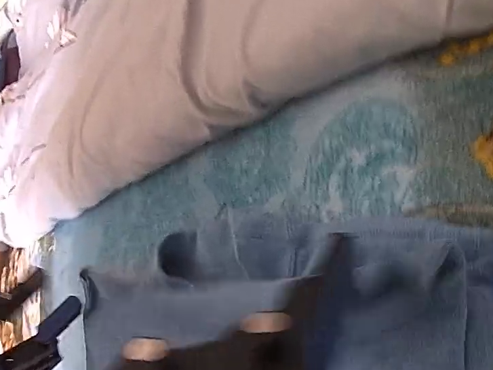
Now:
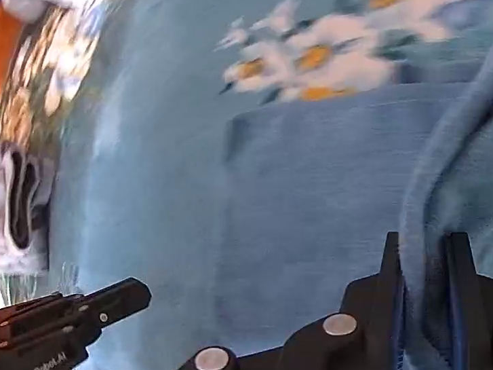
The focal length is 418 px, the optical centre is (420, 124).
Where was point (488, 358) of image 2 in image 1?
on the gripper
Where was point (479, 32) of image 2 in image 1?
hidden
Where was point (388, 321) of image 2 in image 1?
on the gripper
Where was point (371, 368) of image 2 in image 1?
on the gripper
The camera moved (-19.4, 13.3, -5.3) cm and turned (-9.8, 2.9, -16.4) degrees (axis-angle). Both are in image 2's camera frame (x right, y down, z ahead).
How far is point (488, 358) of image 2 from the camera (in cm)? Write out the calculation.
In image 1: it moves with the camera, so can't triangulate
Depth ≈ 7.0 cm
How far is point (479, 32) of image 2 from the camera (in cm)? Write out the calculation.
In image 1: hidden, so can't triangulate
Depth ≈ 28.5 cm
